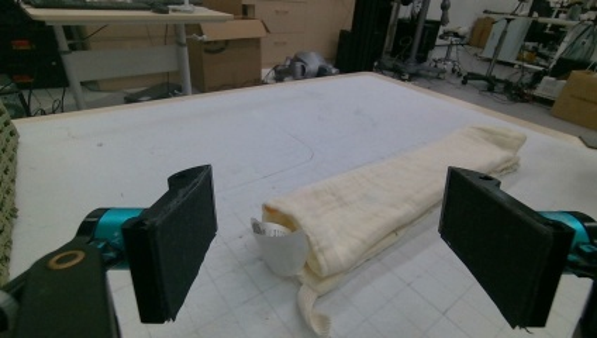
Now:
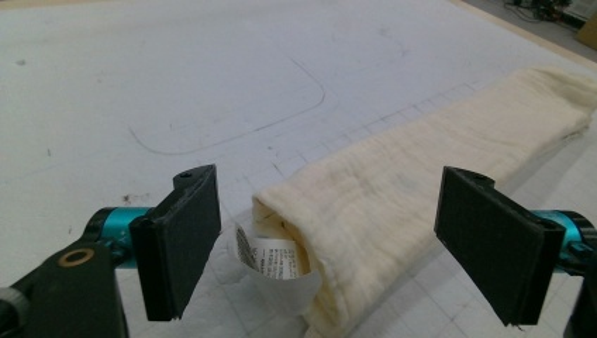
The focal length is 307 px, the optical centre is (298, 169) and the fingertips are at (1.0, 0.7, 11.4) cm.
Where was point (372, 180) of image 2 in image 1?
[345, 197]
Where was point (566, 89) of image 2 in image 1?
[495, 138]
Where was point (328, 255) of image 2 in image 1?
[312, 230]
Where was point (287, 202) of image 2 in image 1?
[284, 203]
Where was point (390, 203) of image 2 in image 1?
[358, 210]
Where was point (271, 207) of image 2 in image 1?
[273, 208]
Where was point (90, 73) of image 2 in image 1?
[146, 148]
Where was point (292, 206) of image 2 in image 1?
[287, 204]
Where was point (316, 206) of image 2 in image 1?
[303, 205]
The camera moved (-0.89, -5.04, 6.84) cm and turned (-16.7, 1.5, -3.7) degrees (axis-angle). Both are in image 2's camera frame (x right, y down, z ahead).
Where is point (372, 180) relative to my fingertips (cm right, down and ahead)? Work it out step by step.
In image 1: (345, 197)
Lens distortion: small
Corrected for the turn = (345, 197) rotated by (16.7, -1.5, 3.7) degrees = (338, 110)
Shift in y = 110 - 180 = -70 px
Pixels from centre = 110 - 169 = -59 px
Depth = (focal length * move down - pixels from centre * move ahead) / shift = (307 * (-5.04) - (-59) * 6.84) / (-70) = (-1547.28 - (-403.56)) / (-70) = -1143.72 / (-70) = 16.3 cm
Right of the camera = (x - centre x) * depth / focal length = (372 - 298) * 16.3 / 307 = 3.9 cm
Down from the camera = (y - centre y) * depth / focal length = (180 - 169) * 16.3 / 307 = 0.6 cm
Offset = (right, down, depth) - fingertips = (3.9, 0.6, 16.3) - (1.0, 0.7, 11.4) = (2.9, -0.1, 4.9) cm
Would the fingertips close on that exact spot? no
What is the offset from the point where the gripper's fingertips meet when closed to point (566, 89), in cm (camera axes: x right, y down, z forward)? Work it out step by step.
In image 1: (495, 138)
Lens distortion: small
Corrected for the turn = (495, 138) rotated by (16.7, -1.5, 3.7) degrees = (502, 57)
Shift in x = 502 - 566 = -64 px
Pixels from centre = 502 - 298 = 204 px
Depth = (focal length * move right - pixels from centre * move ahead) / shift = (307 * (-0.89) - 204 * 6.84) / (-64) = (-273.23 - 1395.36) / (-64) = -1668.59 / (-64) = 26.1 cm
Right of the camera: about 23.1 cm
Down from the camera: about -6.9 cm
Offset = (right, down, depth) - fingertips = (23.1, -6.9, 26.1) - (1.0, 0.7, 11.4) = (22.1, -7.6, 14.7) cm
Would the fingertips close on that exact spot? no
